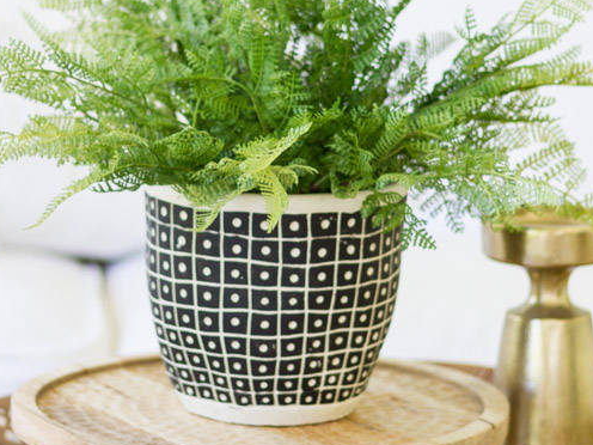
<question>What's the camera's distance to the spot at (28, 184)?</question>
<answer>Approximately 2.07 m.</answer>
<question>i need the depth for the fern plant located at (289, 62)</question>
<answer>The camera is 1.36 m from the fern plant located at (289, 62).</answer>
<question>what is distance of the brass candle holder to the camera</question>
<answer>The depth is 1.48 m.</answer>
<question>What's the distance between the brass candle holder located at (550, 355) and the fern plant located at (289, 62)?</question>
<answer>~0.28 m</answer>
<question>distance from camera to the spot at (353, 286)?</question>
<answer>The spot at (353, 286) sits about 1.34 m away.</answer>
